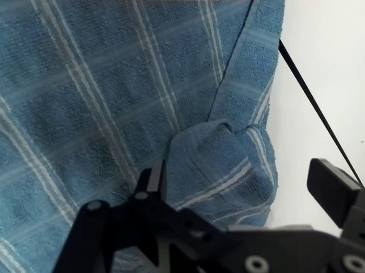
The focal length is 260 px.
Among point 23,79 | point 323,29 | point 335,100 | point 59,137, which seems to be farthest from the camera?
point 335,100

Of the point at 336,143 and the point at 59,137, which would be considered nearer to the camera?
the point at 59,137

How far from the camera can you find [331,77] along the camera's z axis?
32.1 centimetres

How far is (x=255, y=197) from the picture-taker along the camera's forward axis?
9.57 inches

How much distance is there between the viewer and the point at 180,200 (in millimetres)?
225

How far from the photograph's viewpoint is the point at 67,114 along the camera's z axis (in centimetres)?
19.4

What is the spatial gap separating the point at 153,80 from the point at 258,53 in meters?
0.103

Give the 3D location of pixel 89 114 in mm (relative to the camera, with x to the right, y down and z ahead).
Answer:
(-72, -17, 201)

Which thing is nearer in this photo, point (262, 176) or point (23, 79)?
point (23, 79)

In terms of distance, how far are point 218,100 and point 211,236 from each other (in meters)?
0.173

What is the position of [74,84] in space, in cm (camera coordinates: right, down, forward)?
(-7.9, -3.8, 19.0)

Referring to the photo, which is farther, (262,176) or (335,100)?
(335,100)

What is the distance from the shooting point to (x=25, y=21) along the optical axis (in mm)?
166

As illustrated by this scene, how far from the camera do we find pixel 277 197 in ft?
1.148

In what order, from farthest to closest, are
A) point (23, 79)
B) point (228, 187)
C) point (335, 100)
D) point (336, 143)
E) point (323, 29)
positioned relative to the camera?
1. point (336, 143)
2. point (335, 100)
3. point (323, 29)
4. point (228, 187)
5. point (23, 79)

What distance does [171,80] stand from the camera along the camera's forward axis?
0.218m

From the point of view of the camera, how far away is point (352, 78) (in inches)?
13.37

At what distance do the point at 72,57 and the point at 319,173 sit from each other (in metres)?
0.177

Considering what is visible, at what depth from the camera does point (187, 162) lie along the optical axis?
0.221 metres

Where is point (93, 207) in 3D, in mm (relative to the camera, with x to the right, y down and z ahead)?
(-37, 29, 107)

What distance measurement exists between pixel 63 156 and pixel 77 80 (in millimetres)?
60

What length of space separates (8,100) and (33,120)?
2.0 centimetres

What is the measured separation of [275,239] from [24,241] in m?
0.209
